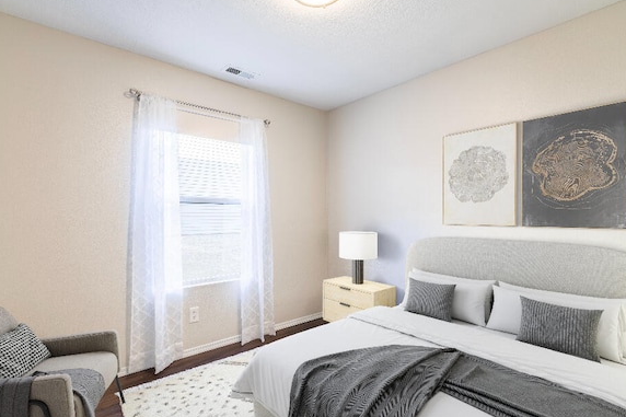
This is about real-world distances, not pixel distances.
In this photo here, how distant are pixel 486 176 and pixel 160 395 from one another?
3158 mm

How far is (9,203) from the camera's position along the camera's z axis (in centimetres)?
217

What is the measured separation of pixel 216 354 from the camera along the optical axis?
3079mm

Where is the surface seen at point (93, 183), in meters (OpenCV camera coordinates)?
(-1.78, -0.20, 2.53)

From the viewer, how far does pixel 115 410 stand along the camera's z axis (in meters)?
2.13

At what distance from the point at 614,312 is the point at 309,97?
128 inches

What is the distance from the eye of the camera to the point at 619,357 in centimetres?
187

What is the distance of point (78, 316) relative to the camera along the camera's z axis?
2.43 metres

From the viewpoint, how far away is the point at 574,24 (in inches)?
94.4

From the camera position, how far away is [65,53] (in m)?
2.43

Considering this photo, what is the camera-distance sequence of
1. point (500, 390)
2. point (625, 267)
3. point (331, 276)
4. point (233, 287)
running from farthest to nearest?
point (331, 276), point (233, 287), point (625, 267), point (500, 390)

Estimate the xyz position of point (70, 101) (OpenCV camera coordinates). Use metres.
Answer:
(-1.89, -0.83, 2.44)

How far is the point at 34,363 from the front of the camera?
1804mm

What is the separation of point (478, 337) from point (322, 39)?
2.43 metres

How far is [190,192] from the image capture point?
310 cm

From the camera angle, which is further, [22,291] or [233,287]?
[233,287]

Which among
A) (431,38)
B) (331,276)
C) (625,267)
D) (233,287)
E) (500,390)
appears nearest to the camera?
(500,390)

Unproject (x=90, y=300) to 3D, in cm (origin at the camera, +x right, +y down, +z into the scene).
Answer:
(-180, 74, 249)

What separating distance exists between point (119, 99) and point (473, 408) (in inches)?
126

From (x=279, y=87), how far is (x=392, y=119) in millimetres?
1280

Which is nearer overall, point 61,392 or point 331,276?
point 61,392

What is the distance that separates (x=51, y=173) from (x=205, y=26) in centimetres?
159
